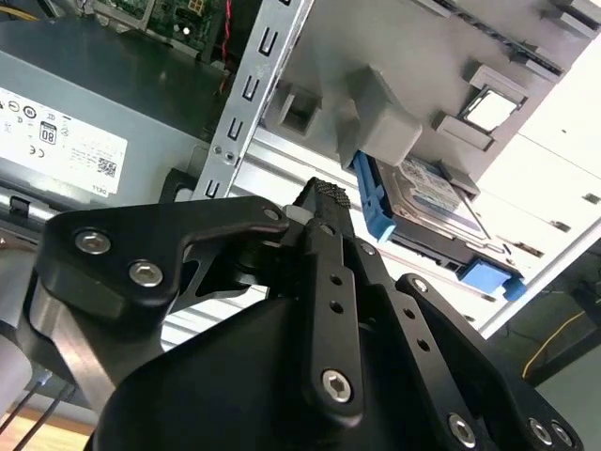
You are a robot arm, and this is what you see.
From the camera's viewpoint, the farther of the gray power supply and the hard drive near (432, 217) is the hard drive.
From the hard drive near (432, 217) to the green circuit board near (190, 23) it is 24.1 centimetres.
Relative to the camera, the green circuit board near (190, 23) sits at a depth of 29.7 centimetres.
